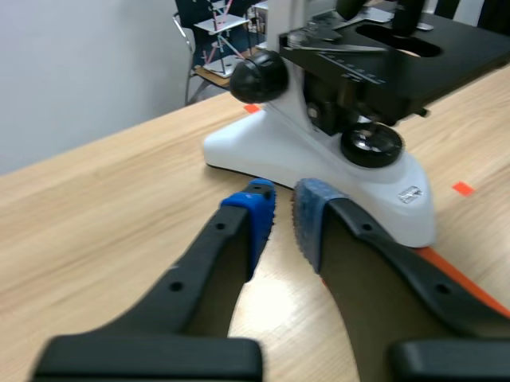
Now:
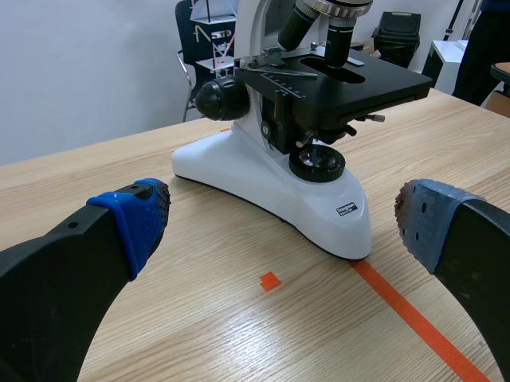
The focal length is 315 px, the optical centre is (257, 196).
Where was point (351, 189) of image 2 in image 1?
[411, 173]
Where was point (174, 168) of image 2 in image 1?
[206, 157]
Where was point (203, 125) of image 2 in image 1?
[223, 102]
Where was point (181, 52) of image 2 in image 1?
[177, 15]
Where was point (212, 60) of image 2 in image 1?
[212, 21]
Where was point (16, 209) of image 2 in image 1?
[46, 218]
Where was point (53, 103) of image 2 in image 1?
[49, 85]
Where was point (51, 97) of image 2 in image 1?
[46, 79]
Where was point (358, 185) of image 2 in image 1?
[418, 167]
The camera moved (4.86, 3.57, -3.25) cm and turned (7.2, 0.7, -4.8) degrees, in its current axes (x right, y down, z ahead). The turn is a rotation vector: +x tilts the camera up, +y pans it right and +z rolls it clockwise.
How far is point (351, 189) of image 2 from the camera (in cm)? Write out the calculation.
Match in image 1: (411, 173)
Lens distortion: small
Corrected for the turn = (411, 173) rotated by (-7.2, -0.7, 4.8) degrees = (406, 225)
Disparity in x = 406 - 351 = 55 px
Pixels from centre = 406 - 257 = 149 px
Depth = (focal length * move right - pixels from centre * move ahead) / disparity = (315 * 4.86 - 149 * (-3.25)) / 55 = (1530.9 - (-484.25)) / 55 = 2015.15 / 55 = 36.6 cm
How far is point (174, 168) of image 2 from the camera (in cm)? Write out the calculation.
Match in image 1: (206, 157)
Lens distortion: small
Corrected for the turn = (206, 157) rotated by (-7.2, -0.7, 4.8) degrees = (204, 192)
Disparity in x = 204 - 174 = 30 px
Pixels from centre = 204 - 257 = -53 px
Depth = (focal length * move right - pixels from centre * move ahead) / disparity = (315 * 4.86 - (-53) * (-3.25)) / 30 = (1530.9 - 172.25) / 30 = 1358.65 / 30 = 45.3 cm
